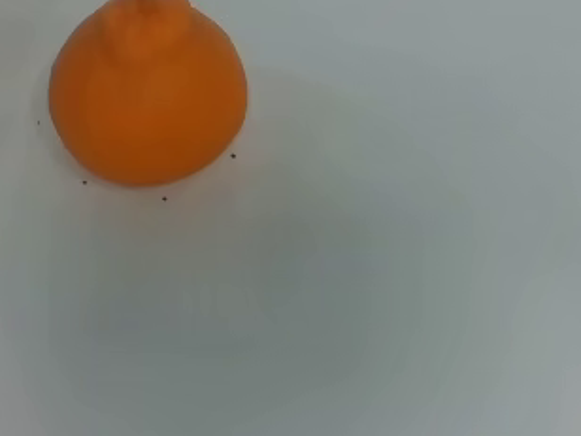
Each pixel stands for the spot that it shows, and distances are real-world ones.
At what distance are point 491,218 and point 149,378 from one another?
0.161 m

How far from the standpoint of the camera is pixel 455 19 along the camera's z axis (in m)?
0.569

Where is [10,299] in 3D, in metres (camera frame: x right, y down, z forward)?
(-0.111, 0.032, 0.444)

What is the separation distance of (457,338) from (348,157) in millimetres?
102

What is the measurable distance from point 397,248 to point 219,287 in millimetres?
76

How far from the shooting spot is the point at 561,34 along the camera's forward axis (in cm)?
56.5

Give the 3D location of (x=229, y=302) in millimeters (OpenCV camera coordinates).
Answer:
(-24, 34, 449)

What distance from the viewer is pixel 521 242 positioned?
47.7 cm

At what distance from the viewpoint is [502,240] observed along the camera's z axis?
1.564ft

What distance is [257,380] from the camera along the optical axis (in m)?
0.426

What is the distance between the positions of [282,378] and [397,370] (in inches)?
1.72

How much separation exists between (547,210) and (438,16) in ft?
0.433

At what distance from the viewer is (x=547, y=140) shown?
1.694 ft

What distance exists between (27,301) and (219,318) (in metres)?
0.076

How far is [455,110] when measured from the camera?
0.526 metres

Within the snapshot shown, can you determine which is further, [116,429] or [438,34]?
[438,34]

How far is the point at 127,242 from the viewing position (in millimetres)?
465

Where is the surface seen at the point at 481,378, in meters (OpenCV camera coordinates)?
(0.071, 0.060, 0.433)

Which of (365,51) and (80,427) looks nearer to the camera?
(80,427)

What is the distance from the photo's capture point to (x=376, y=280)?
18.12 inches
